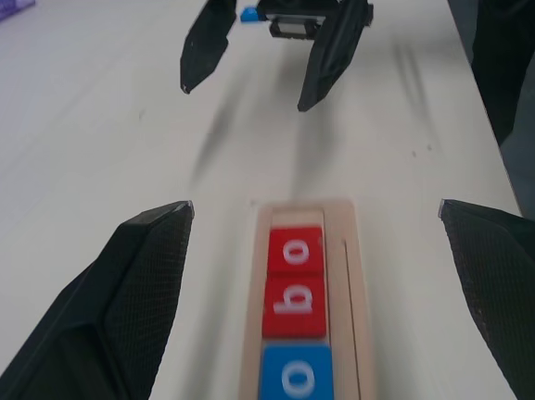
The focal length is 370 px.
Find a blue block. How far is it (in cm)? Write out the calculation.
Position in the image: (297, 371)
Opposite edges: (261, 372), (332, 372)
Apparent size = 332 - 261 = 71 px
True size ~ 2.9 cm
Distance from the camera = focal length * true size / apparent size = 370 * 2.9 / 71 = 15.1 cm
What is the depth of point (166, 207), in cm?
9.3
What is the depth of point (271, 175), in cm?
26.3
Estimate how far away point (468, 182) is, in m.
0.240
